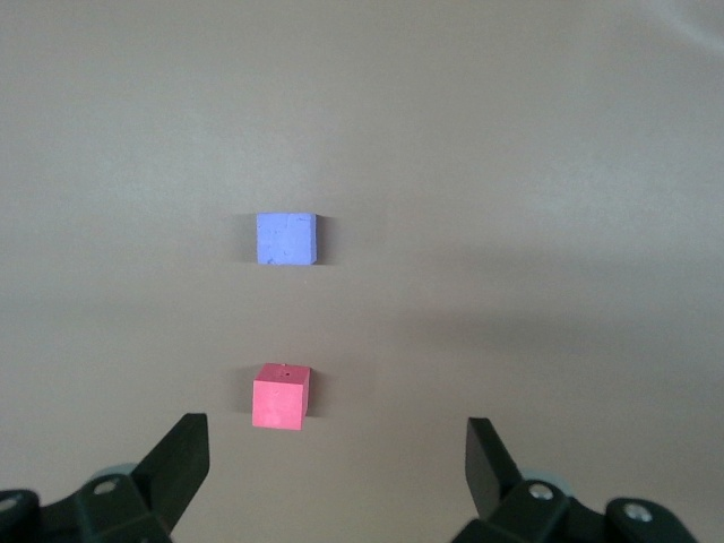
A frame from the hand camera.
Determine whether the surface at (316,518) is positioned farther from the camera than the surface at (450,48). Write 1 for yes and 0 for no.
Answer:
1
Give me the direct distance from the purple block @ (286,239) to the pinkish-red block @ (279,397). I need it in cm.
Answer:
Measured point to point, the purple block @ (286,239) and the pinkish-red block @ (279,397) are 19.1 centimetres apart.
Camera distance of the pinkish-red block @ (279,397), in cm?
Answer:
In this image, the depth of the pinkish-red block @ (279,397) is roughly 52.7 centimetres.
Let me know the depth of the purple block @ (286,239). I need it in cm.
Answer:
The range from the camera to the purple block @ (286,239) is 50.0 centimetres.
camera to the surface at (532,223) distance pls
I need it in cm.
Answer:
The surface at (532,223) appears at a camera distance of 55.5 centimetres.
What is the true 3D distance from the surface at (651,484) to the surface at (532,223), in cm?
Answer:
The vector from the surface at (651,484) to the surface at (532,223) has a length of 40.4 centimetres.
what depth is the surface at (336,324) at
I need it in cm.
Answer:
The surface at (336,324) has a depth from the camera of 57.4 centimetres.
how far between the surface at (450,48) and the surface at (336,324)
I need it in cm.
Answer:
Between the surface at (450,48) and the surface at (336,324), the distance is 36.9 centimetres.
